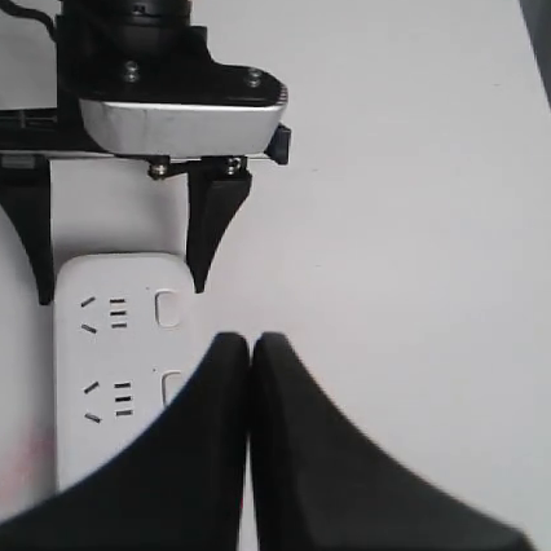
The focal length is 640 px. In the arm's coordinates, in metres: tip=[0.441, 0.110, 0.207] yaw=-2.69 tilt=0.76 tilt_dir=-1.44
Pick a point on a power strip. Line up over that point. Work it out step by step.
Power strip: pixel (127, 347)
Going straight down, the gripper lands at: (105, 451)
Error right in the picture: about 0.003 m
Error up in the picture: about 0.048 m
Picture right, in the arm's axes = (cos(yaw), sin(yaw)) = (cos(-2.69), sin(-2.69)) = (-0.900, -0.436)
Picture up, in the arm's axes = (-sin(yaw), cos(yaw)) = (0.436, -0.900)
Move = error right * picture right + error up * picture up = 0.003 * (-0.900, -0.436) + 0.048 * (0.436, -0.900) = (0.018, -0.045) m
Goal = tip + move = (0.441, 0.110) + (0.018, -0.045) = (0.459, 0.065) m
Distance to move = sqrt(0.018^2 + (-0.045)^2) = 0.048 m
Lined up before the move (within 0.02 m)? 0.048 >= 0.02, so no
